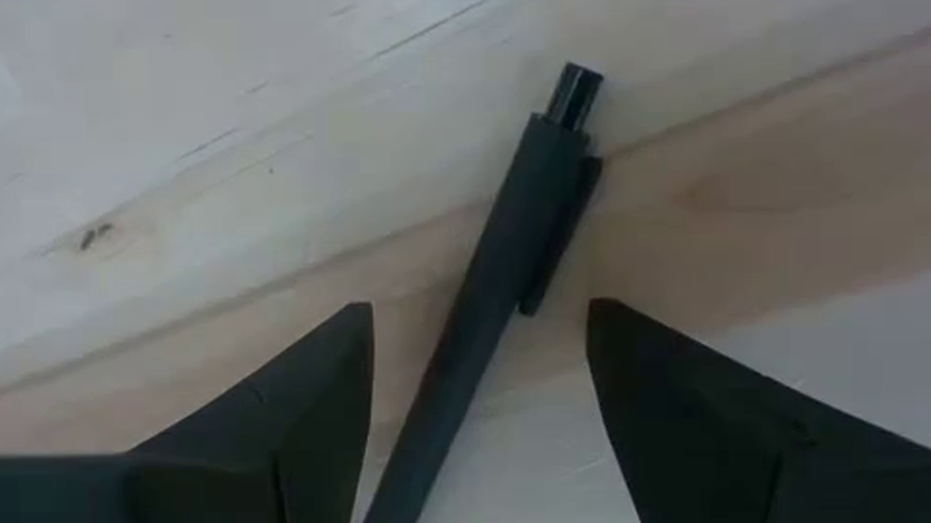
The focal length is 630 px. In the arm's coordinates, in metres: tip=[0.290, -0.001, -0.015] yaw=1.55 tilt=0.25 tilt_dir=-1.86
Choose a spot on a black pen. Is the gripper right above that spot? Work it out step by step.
Black pen: at (489, 298)
Going straight down, the gripper lands at: (485, 320)
Offset right in the picture ~ 0.001 m
Offset up in the picture ~ 0.005 m
Picture right, in the arm's axes = (cos(yaw), sin(yaw)) = (cos(1.55), sin(1.55)) = (0.021, 1.000)
Picture up, in the arm's axes = (-sin(yaw), cos(yaw)) = (-1.000, 0.021)
Move = offset right * picture right + offset up * picture up = 0.001 * (0.021, 1.000) + 0.005 * (-1.000, 0.021) = (-0.005, 0.001) m
Goal = tip + move = (0.290, -0.001) + (-0.005, 0.001) = (0.285, 0.000) m
Length of the move = sqrt((-0.005)**2 + 0.001**2) = 0.005 m
Lined up (within 0.02 m)? 0.005 < 0.02, so yes
